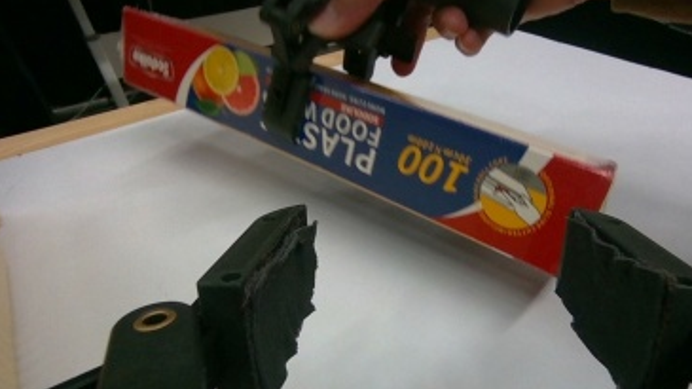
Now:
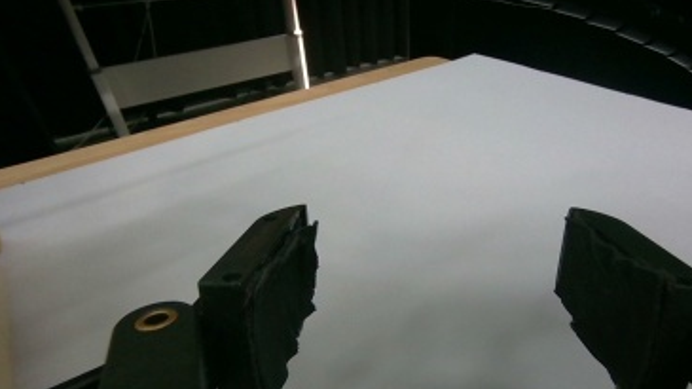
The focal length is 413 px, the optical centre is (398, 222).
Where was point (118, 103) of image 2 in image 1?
[116, 72]
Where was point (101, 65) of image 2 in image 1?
[97, 32]
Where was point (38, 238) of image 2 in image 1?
[37, 214]
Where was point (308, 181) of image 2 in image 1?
hidden
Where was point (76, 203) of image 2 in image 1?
[76, 178]
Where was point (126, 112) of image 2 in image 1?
[124, 82]
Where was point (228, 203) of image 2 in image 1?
[234, 180]
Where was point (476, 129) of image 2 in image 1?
[493, 104]
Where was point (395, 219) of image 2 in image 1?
hidden
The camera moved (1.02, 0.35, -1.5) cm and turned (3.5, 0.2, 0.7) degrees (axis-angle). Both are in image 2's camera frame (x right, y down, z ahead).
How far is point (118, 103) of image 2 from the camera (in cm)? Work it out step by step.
Same point in image 1: (116, 72)
Lens distortion: small
Without the rotation = (116, 72) rotated by (-3.5, -0.2, -0.7) degrees = (118, 103)
Disparity in x = 118 - 118 = 0 px, too small to triangulate
Depth ~ 157.3 cm
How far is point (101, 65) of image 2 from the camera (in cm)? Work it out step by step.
Same point in image 1: (97, 32)
Lens distortion: small
Without the rotation = (97, 32) rotated by (-3.5, -0.2, -0.7) degrees = (100, 65)
Disparity in x = 100 - 101 = -1 px, too small to triangulate
Depth ~ 152.1 cm
